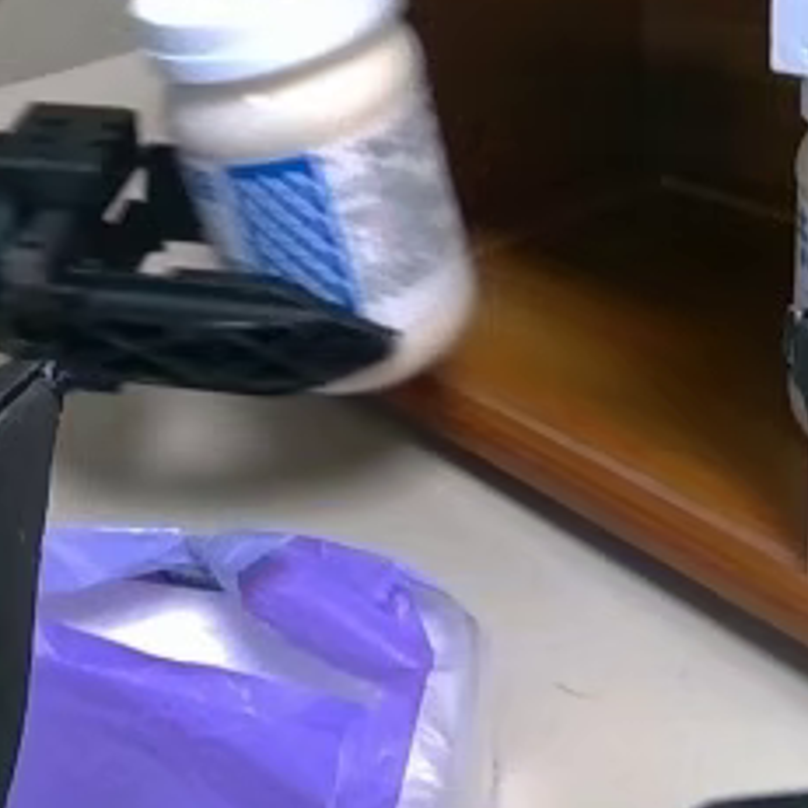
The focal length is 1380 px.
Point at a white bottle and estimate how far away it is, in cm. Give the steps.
Pixel: (306, 127)
Edge pixels: (194, 198), (434, 123)
Span in pixels = sqrt((434 - 194)**2 + (198 - 123)**2) = 251 px
Real span ~ 5.4 cm
Distance = focal length * real span / span in pixels = 1380 * 5.4 / 251 = 29.7 cm
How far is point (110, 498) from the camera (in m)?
0.347
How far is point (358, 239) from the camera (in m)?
0.289
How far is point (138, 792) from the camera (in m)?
0.184
